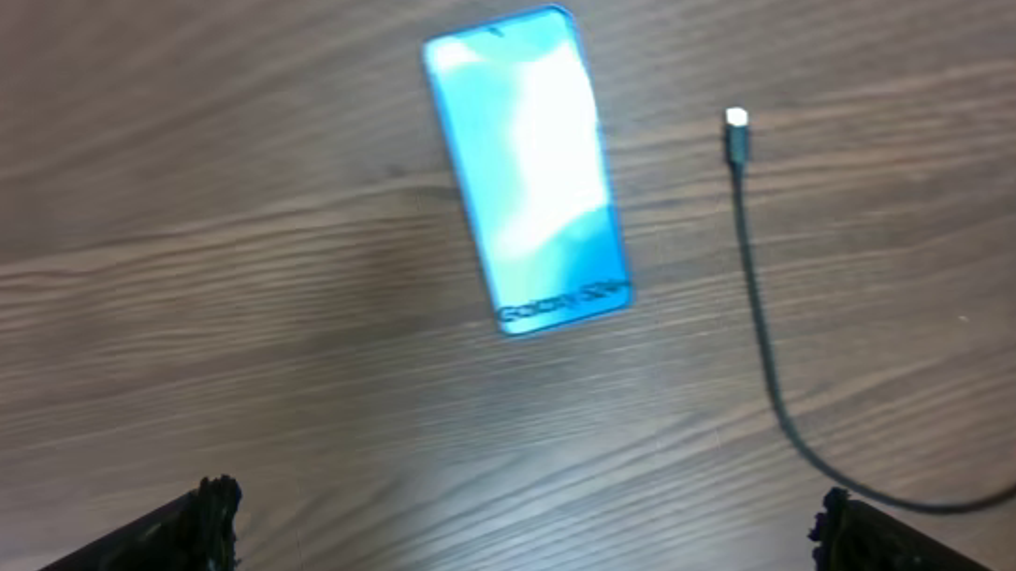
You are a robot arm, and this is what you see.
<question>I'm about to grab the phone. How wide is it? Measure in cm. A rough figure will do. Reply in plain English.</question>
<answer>The phone has a width of 7 cm.</answer>
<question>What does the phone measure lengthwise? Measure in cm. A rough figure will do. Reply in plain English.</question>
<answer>Measured along its longest side, the phone is about 16 cm.</answer>
